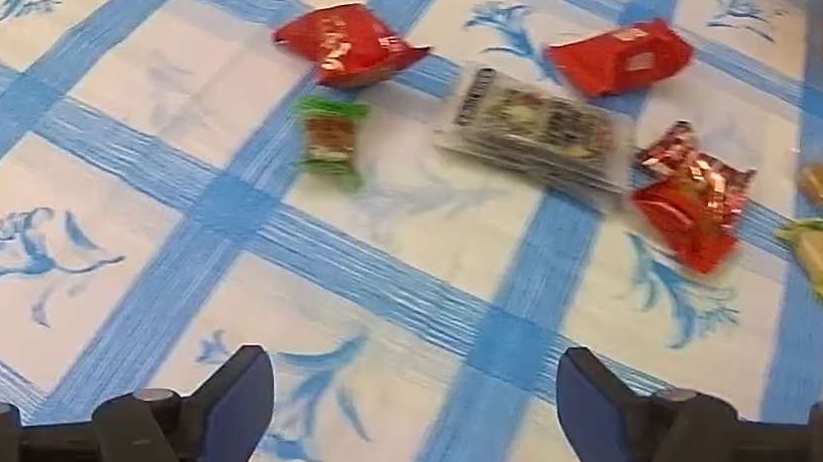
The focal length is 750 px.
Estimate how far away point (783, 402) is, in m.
0.265
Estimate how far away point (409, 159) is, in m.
0.317
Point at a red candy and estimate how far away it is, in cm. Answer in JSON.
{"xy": [356, 51], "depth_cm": 31.1}
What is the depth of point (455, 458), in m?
0.239
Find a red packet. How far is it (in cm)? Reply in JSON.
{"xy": [622, 60], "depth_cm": 34.7}
